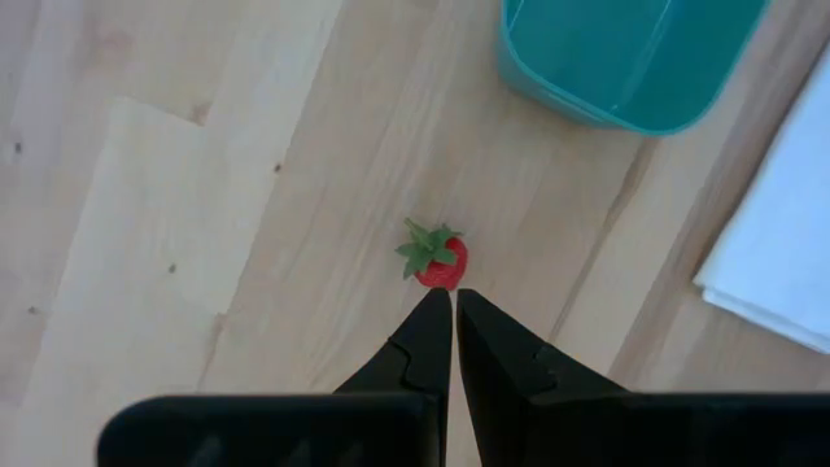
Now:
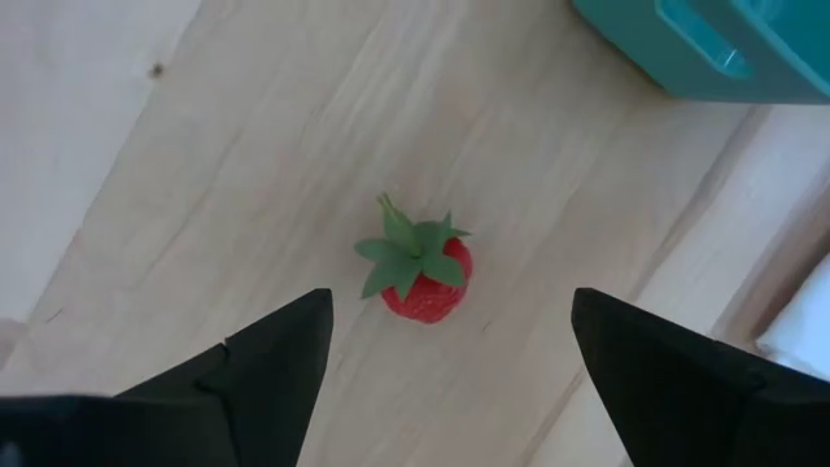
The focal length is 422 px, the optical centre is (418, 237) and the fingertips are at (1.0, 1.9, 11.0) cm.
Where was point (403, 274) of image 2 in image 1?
[423, 262]
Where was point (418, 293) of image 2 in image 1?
[432, 272]
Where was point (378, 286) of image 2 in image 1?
[411, 270]
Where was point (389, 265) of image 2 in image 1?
[416, 258]
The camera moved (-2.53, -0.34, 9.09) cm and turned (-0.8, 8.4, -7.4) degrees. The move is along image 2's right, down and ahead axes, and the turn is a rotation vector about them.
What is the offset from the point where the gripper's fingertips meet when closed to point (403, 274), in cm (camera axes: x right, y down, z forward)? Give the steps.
In image 1: (423, 262)
Lens distortion: small
With the camera's turn undone = (423, 262) rotated by (0.8, -8.4, 7.4) degrees = (358, 253)
Disparity in x = 358 - 403 = -45 px
Pixels from centre = 358 - 418 = -60 px
Depth = (focal length · move right - pixels from centre · move ahead) / disparity = (422 · (-2.53) - (-60) · 9.09) / (-45) = (-1067.66 - (-545.4)) / (-45) = -522.26 / (-45) = 11.6 cm
Right of the camera = (x - centre x) · depth / focal length = (403 - 418) · 11.6 / 422 = -0.4 cm
Down from the camera = (y - centre y) · depth / focal length = (274 - 237) · 11.6 / 422 = 1.0 cm
From the fingertips = (right, down, depth) - fingertips = (-0.4, 1.0, 11.6) - (1.0, 1.9, 11.0) = (-1.4, -0.9, 0.6) cm
Between the fingers? maybe
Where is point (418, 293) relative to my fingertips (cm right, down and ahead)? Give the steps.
In image 1: (432, 272)
Lens distortion: small
With the camera's turn undone = (432, 272) rotated by (0.8, -8.4, 7.4) degrees = (366, 264)
Disparity in x = 366 - 418 = -52 px
Pixels from centre = 366 - 418 = -52 px
Depth = (focal length · move right - pixels from centre · move ahead) / disparity = (422 · (-2.53) - (-52) · 9.09) / (-52) = (-1067.66 - (-472.68)) / (-52) = -594.98 / (-52) = 11.4 cm
Right of the camera = (x - centre x) · depth / focal length = (418 - 418) · 11.4 / 422 = 0.0 cm
Down from the camera = (y - centre y) · depth / focal length = (293 - 237) · 11.4 / 422 = 1.5 cm
From the fingertips = (right, down, depth) - fingertips = (0.0, 1.5, 11.4) - (1.0, 1.9, 11.0) = (-1.0, -0.4, 0.4) cm
Between the fingers? maybe
